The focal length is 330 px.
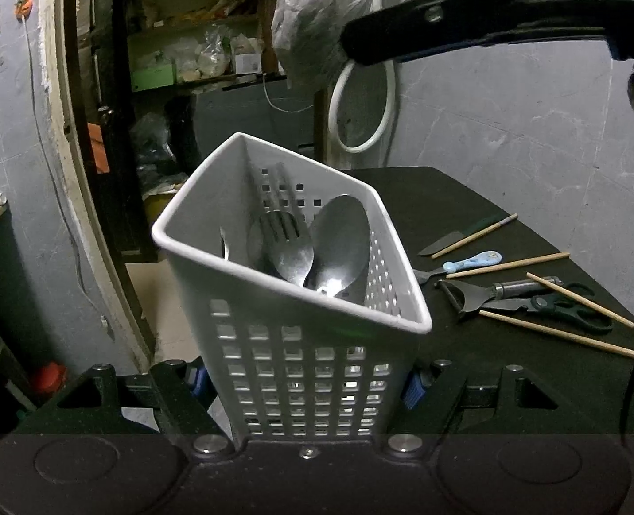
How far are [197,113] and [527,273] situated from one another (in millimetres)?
1100

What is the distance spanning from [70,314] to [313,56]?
1.008 meters

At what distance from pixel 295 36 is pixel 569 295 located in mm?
642

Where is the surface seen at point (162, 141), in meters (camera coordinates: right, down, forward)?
(-0.819, -0.628, 1.561)

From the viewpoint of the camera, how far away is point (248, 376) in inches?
4.27

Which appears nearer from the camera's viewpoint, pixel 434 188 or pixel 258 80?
pixel 434 188

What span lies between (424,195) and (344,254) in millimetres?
420

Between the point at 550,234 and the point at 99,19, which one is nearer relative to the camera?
the point at 550,234

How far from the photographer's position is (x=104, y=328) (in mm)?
916

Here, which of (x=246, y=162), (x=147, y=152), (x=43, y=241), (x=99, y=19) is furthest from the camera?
(x=147, y=152)

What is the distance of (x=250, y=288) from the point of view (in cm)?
8.9

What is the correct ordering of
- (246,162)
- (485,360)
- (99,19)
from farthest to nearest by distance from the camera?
(99,19)
(485,360)
(246,162)

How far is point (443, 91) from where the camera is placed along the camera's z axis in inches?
23.54

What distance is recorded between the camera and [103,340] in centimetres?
93.5

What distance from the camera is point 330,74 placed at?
2.158ft

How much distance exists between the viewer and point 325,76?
0.664 m

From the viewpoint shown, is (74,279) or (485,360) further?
(74,279)

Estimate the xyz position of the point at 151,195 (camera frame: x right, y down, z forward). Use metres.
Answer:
(-0.838, -0.323, 1.521)

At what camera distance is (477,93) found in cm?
50.8

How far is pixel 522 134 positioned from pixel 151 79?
6.039 ft

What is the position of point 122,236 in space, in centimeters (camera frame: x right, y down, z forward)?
(-103.0, -11.8, 154.4)

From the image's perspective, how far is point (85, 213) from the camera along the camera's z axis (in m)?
0.738

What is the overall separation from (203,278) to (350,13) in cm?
68.5
